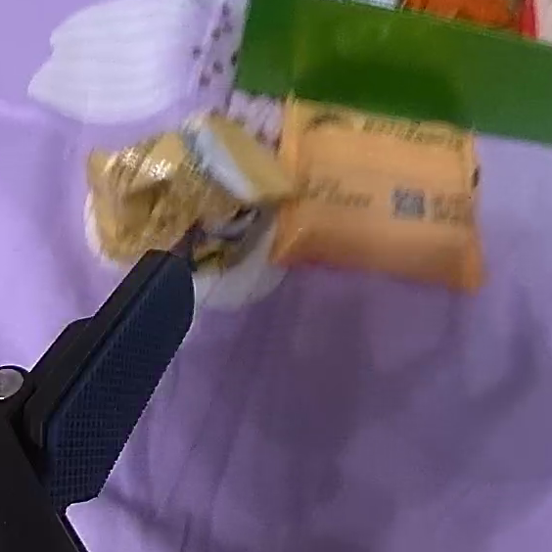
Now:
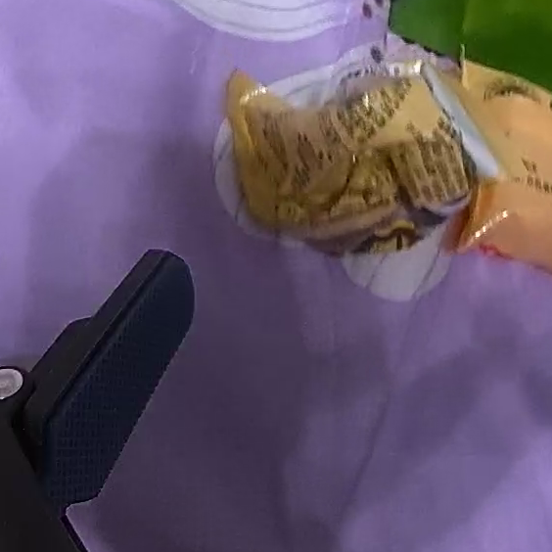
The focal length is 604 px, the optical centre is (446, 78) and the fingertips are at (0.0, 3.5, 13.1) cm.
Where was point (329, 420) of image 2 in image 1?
[185, 418]
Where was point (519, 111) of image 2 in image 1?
[326, 139]
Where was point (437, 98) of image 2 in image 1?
[195, 147]
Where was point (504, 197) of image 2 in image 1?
[302, 215]
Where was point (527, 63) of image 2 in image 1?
[359, 92]
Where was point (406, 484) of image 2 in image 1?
[270, 470]
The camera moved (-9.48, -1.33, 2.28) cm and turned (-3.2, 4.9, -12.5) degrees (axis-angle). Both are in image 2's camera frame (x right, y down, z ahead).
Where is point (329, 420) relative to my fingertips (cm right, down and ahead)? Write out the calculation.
Match in image 1: (185, 418)
Lens distortion: too large to triangulate
Estimated depth ~ 13.4 cm
Right of the camera ~ -3.0 cm
Down from the camera ~ 8.7 cm
From the fingertips = (right, down, depth) - fingertips = (-3.0, 8.7, 13.4) - (0.0, 3.5, 13.1) = (-3.0, 5.2, 0.3) cm
Would the fingertips close on that exact spot? no
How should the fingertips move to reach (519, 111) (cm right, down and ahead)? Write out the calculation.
Match in image 1: (326, 139)
Lens distortion: small
Without the rotation = (326, 139) rotated by (3.2, -4.9, 12.5) degrees = (265, 73)
Shift in x = 265 - 519 = -254 px
Pixels from centre = 265 - 446 = -181 px
Depth = (focal length * move right - pixels from centre * move ahead) / shift = (604 * (-9.48) - (-181) * 2.28) / (-254) = (-5725.92 - (-412.68)) / (-254) = -5313.24 / (-254) = 20.9 cm
Right of the camera = (x - centre x) * depth / focal length = (519 - 446) * 20.9 / 604 = 2.5 cm
Down from the camera = (y - centre y) * depth / focal length = (111 - 78) * 20.9 / 604 = 1.1 cm
From the fingertips = (right, down, depth) - fingertips = (2.5, 1.1, 20.9) - (0.0, 3.5, 13.1) = (2.5, -2.4, 7.8) cm
Would the fingertips close on that exact spot? no
